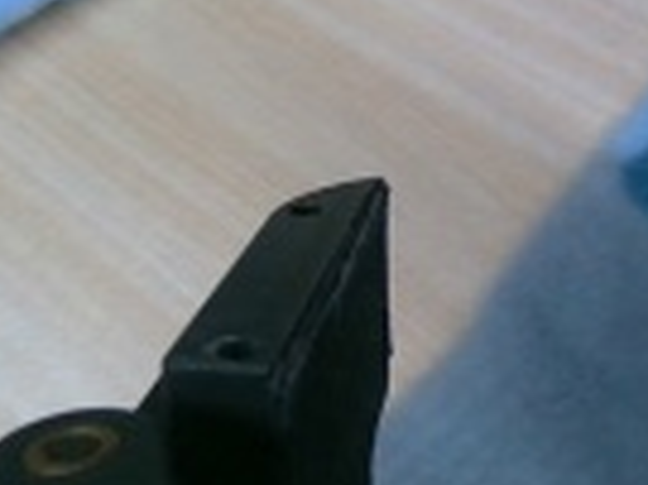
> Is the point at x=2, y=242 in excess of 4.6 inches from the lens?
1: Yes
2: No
1
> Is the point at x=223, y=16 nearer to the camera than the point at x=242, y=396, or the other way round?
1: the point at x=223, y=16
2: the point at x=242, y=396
2
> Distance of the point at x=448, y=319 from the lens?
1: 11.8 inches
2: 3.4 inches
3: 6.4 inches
3
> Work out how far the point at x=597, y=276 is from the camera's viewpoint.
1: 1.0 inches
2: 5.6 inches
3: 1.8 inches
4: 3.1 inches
2
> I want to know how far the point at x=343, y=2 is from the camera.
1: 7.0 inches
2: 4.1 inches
1
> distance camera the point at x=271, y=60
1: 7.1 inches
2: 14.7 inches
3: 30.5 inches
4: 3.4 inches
1
